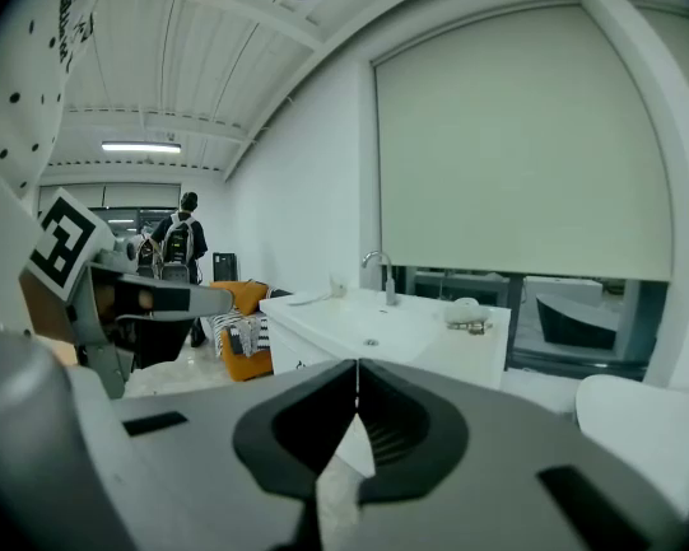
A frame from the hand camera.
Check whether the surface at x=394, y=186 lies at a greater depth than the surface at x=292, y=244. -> No
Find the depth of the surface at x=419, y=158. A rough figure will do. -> 92 cm
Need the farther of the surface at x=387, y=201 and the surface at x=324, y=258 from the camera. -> The surface at x=324, y=258
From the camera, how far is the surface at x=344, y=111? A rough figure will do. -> 106 cm
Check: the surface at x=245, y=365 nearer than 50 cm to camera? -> No
